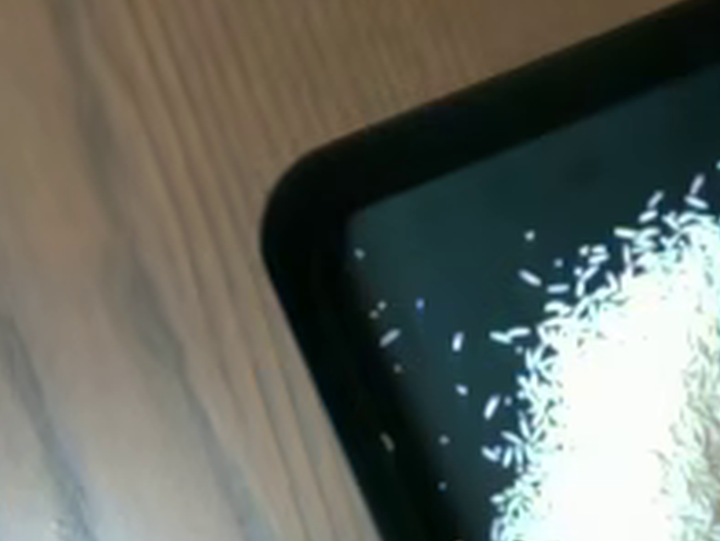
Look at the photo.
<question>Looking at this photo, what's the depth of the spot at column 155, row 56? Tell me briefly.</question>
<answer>Around 37.0 cm.</answer>
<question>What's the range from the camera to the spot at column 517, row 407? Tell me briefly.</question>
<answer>Close to 34.0 cm.</answer>
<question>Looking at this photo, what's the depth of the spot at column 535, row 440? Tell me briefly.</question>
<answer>33.8 cm.</answer>
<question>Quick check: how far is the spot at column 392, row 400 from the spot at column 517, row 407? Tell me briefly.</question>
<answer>It's about 3.6 cm.</answer>
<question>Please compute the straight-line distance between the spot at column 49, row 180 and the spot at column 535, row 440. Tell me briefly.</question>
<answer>About 16.3 cm, straight-line.</answer>
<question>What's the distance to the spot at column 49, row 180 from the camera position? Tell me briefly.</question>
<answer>36.5 cm, roughly.</answer>
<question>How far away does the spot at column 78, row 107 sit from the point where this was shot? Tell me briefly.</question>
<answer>Close to 36.8 cm.</answer>
